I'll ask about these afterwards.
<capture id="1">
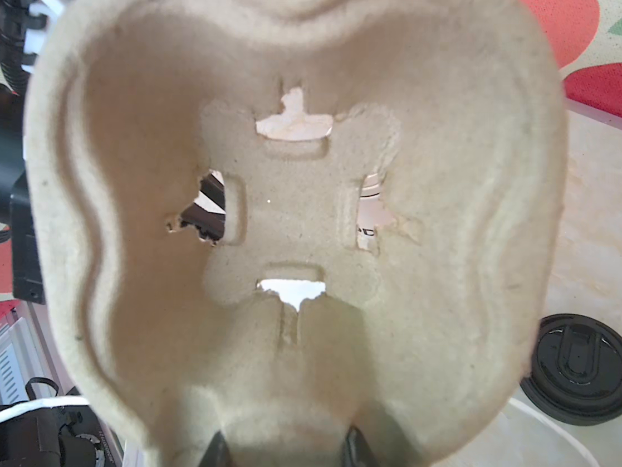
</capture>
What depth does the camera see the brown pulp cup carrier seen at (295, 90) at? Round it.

The depth is 9 cm.

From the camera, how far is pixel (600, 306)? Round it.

It's 41 cm away.

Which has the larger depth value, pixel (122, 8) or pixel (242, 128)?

My answer is pixel (242, 128).

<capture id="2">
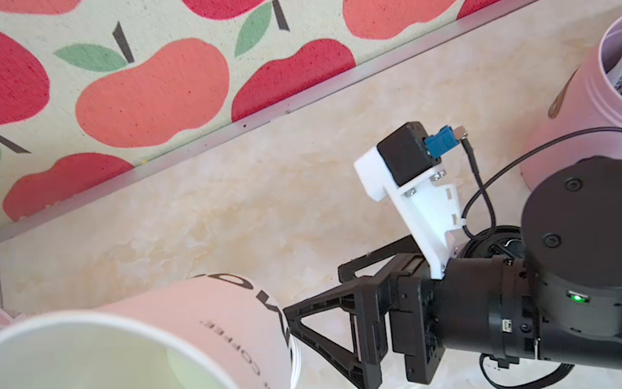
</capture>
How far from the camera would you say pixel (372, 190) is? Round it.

It's 28 cm away.

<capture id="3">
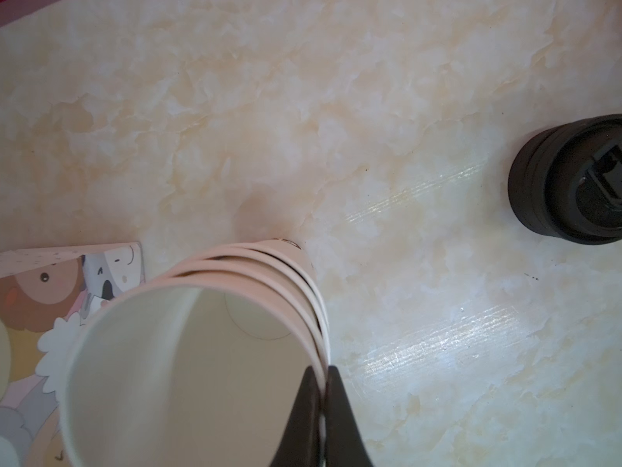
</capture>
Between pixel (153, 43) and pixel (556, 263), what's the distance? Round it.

40 cm

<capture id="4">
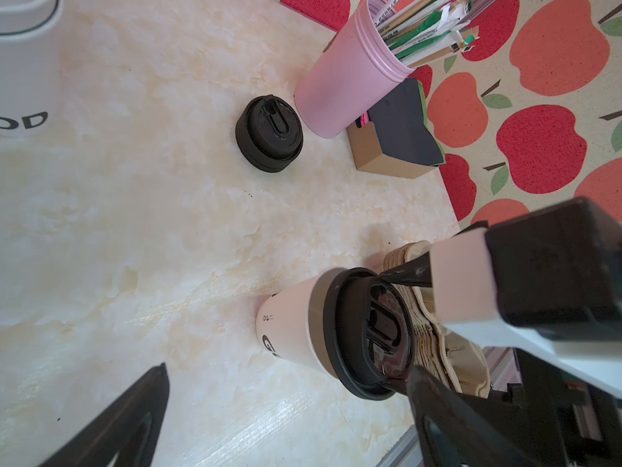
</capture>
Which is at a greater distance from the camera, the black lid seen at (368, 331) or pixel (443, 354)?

Pixel (443, 354) is more distant.

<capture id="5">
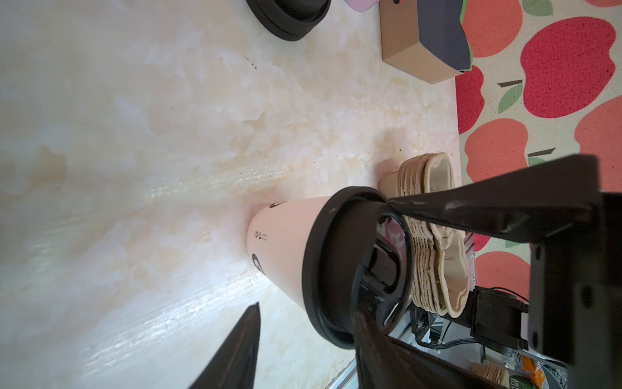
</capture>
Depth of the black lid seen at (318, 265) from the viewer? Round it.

Looks like 11 cm.

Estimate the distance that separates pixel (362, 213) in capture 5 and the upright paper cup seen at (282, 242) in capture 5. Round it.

That's roughly 6 cm.

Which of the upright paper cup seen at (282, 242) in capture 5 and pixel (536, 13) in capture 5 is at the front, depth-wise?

It's the upright paper cup seen at (282, 242) in capture 5.

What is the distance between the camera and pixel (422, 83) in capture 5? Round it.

44 cm.

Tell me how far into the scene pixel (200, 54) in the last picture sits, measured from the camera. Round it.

About 18 cm.

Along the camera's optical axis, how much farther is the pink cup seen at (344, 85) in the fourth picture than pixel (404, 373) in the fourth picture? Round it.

by 18 cm

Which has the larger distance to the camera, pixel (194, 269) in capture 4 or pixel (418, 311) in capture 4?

Farther: pixel (418, 311) in capture 4

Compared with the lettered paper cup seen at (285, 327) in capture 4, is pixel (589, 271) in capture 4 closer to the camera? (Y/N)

Y

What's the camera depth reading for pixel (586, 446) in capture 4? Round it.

It's 12 cm away.

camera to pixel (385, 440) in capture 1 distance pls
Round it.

About 9 cm.

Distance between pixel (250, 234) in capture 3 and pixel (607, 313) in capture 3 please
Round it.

Around 34 cm.

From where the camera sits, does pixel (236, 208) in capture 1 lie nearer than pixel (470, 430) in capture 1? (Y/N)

N

